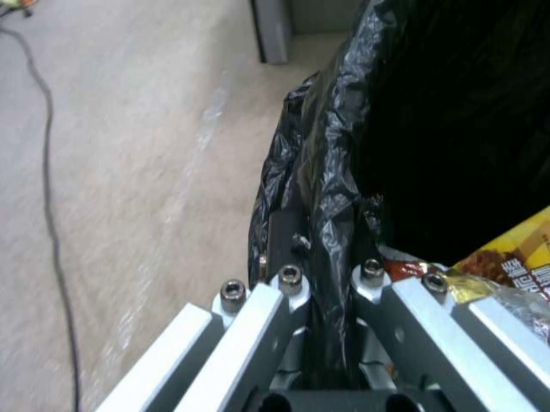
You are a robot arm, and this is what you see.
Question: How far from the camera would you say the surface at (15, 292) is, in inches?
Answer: 18.5 inches or so.

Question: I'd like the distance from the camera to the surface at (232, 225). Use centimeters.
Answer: That's 45.4 centimeters.

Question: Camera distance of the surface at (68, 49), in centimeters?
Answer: The surface at (68, 49) sits about 90.0 centimeters away.

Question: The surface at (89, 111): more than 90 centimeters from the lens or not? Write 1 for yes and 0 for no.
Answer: 0

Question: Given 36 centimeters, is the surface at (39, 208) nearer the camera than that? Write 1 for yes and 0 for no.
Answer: 0

